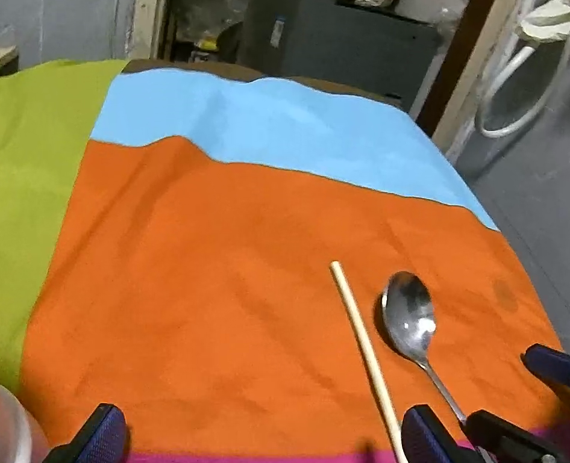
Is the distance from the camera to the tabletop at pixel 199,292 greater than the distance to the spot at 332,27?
No
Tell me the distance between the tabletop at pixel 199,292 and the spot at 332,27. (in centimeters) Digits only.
99.8
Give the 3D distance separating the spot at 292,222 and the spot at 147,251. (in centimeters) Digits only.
8.7
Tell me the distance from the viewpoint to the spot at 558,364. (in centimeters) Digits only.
17.1
